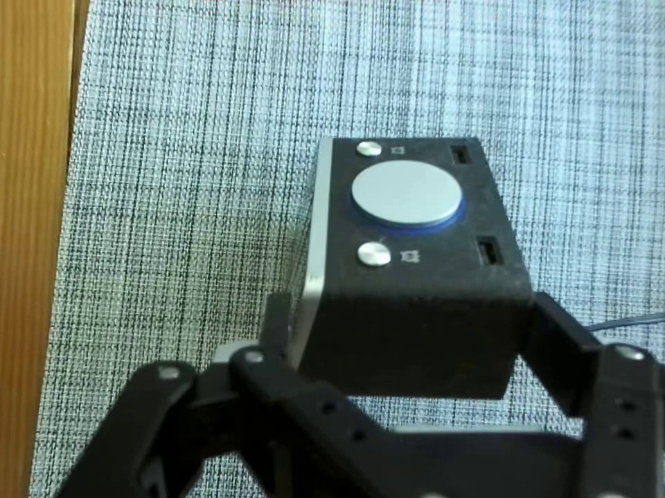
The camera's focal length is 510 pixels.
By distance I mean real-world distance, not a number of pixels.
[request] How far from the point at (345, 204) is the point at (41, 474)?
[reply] 20.8 cm.
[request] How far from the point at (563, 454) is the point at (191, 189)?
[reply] 21.6 cm.
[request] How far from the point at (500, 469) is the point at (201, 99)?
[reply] 23.5 cm.
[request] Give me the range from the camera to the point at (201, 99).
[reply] 26.7 cm.
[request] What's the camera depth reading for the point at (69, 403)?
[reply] 24.9 cm.
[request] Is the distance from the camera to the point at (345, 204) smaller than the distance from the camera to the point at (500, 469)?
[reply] No.
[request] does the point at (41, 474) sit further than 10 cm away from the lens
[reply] Yes.
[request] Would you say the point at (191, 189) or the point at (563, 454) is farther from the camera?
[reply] The point at (191, 189).
